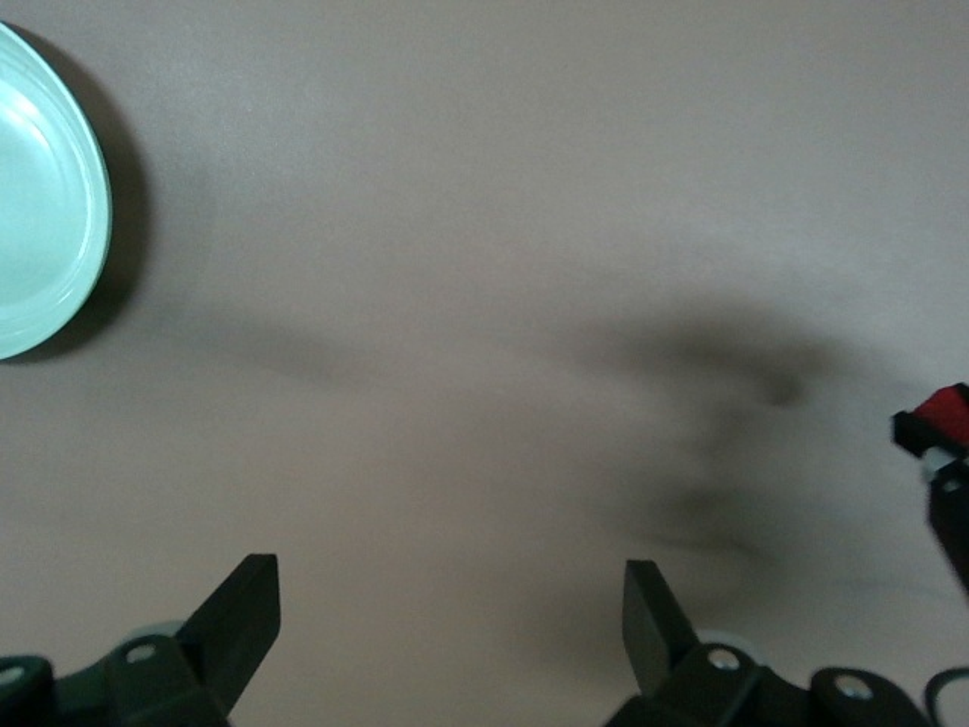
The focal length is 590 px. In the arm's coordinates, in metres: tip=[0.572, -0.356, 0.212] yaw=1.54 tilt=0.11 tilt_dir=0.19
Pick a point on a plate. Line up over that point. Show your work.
Plate: pixel (55, 193)
Going straight down, the gripper lands at: (464, 402)
Error right in the image ≈ -0.229 m
Error up in the image ≈ 0.132 m
Image right, in the arm's axes = (cos(yaw), sin(yaw)) = (cos(1.54), sin(1.54)) = (0.031, 1.000)
Image up, in the arm's axes = (-sin(yaw), cos(yaw)) = (-1.000, 0.031)
Move = error right × image right + error up × image up = -0.229 × (0.031, 1.000) + 0.132 × (-1.000, 0.031) = (-0.139, -0.225) m
New position = tip + move = (0.572, -0.356) + (-0.139, -0.225) = (0.433, -0.581) m
Length of the move = √((-0.139)² + (-0.225)²) = 0.264 m
Lined up before moving (within 0.02 m)? 0.264 ≥ 0.02, so no
